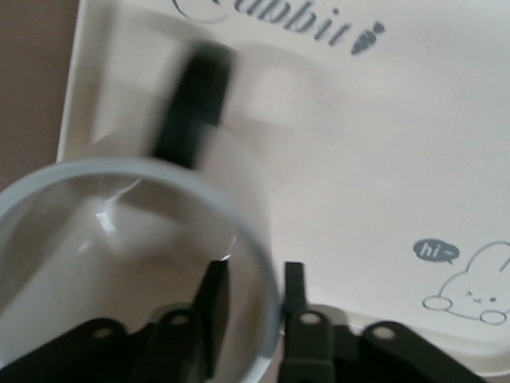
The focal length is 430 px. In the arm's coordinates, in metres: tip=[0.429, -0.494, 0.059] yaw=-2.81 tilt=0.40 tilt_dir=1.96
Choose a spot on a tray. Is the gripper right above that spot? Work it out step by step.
Tray: at (432, 106)
Where the gripper would land: (254, 302)
Error right in the picture ≈ 0.082 m
Error up in the picture ≈ 0.052 m
Picture right, in the arm's axes = (cos(yaw), sin(yaw)) = (cos(-2.81), sin(-2.81)) = (-0.946, -0.326)
Picture up, in the arm's axes = (-sin(yaw), cos(yaw)) = (0.326, -0.946)
Move = error right × picture right + error up × picture up = 0.082 × (-0.946, -0.326) + 0.052 × (0.326, -0.946) = (-0.061, -0.076) m
Target = tip + move = (0.429, -0.494) + (-0.061, -0.076) = (0.368, -0.570) m
Distance to move = √((-0.061)² + (-0.076)²) = 0.097 m
Lined up (within 0.02 m)? 0.097 ≥ 0.02, so no
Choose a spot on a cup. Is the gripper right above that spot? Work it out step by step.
Cup: at (91, 237)
Where the gripper would land: (254, 302)
Error right in the picture ≈ -0.069 m
Error up in the picture ≈ 0.010 m
Picture right, in the arm's axes = (cos(yaw), sin(yaw)) = (cos(-2.81), sin(-2.81)) = (-0.946, -0.326)
Picture up, in the arm's axes = (-sin(yaw), cos(yaw)) = (0.326, -0.946)
Move = error right × picture right + error up × picture up = -0.069 × (-0.946, -0.326) + 0.010 × (0.326, -0.946) = (0.069, 0.013) m
Target = tip + move = (0.429, -0.494) + (0.069, 0.013) = (0.498, -0.481) m
Distance to move = √(0.069² + 0.013²) = 0.070 m
Lined up (within 0.02 m)? 0.070 ≥ 0.02, so no
